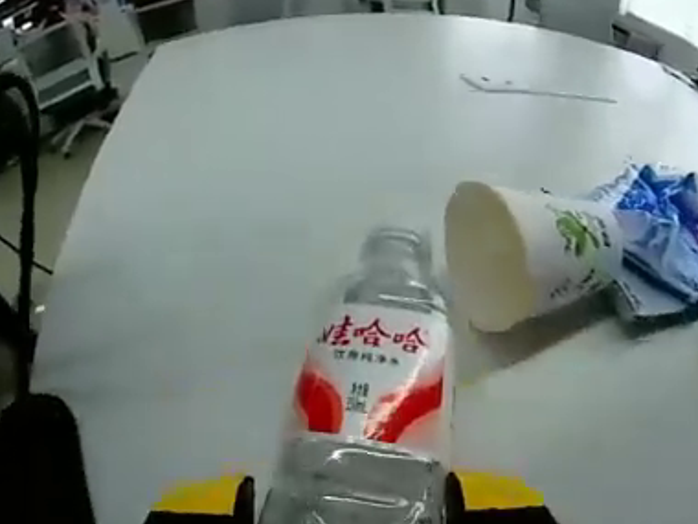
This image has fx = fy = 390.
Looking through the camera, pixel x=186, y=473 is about 0.134 metres away.
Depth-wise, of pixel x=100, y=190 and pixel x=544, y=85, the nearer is pixel x=100, y=190.
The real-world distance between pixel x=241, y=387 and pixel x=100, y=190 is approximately 0.244 metres.
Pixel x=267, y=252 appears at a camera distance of 0.225 metres.
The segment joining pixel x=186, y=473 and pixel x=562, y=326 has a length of 0.200 metres.
